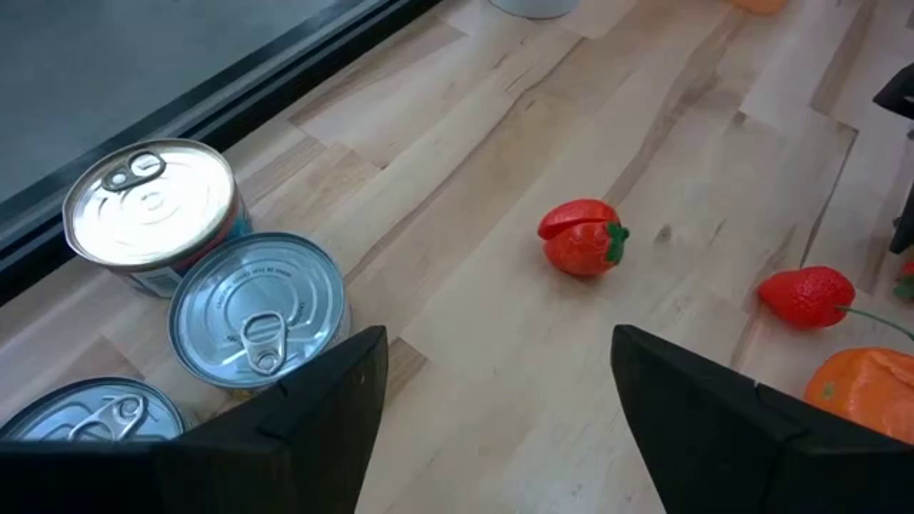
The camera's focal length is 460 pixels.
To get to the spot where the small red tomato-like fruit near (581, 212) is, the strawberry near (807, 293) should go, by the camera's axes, 12.6 centimetres left, 4.6 centimetres up and 0.7 centimetres forward.
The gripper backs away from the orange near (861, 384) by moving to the left.
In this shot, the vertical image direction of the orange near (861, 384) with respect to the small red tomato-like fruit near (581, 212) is down.
